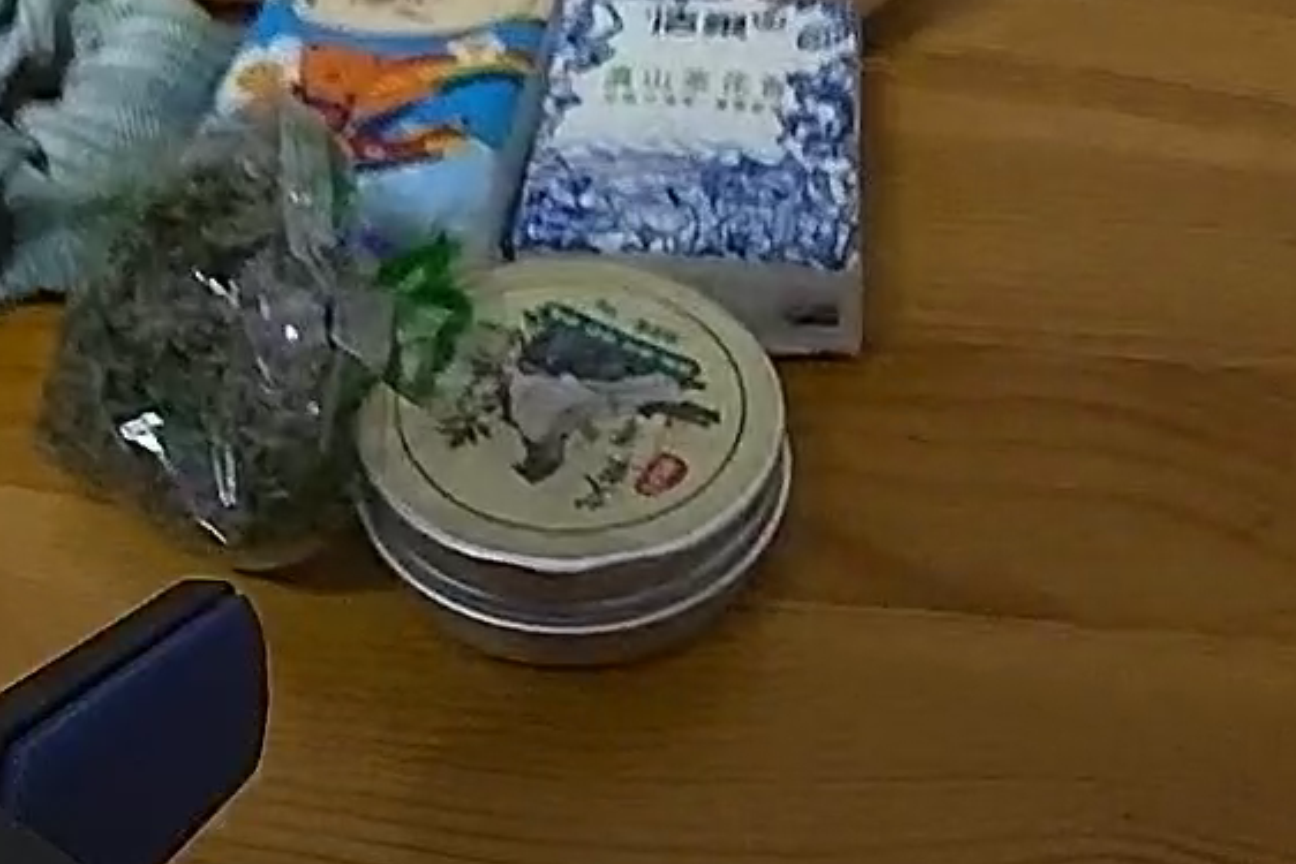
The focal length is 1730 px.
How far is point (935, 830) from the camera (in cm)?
18.7
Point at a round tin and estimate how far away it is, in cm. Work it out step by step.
Pixel: (577, 461)
Opposite edges: (459, 353), (732, 601)
Span in pixels = √((732 - 459)² + (601 - 353)²) = 369 px
True span ≈ 4.5 cm
Depth = focal length · true span / span in pixels = 1730 · 4.5 / 369 = 21.1 cm
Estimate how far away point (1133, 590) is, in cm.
21.7
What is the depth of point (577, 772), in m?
0.189
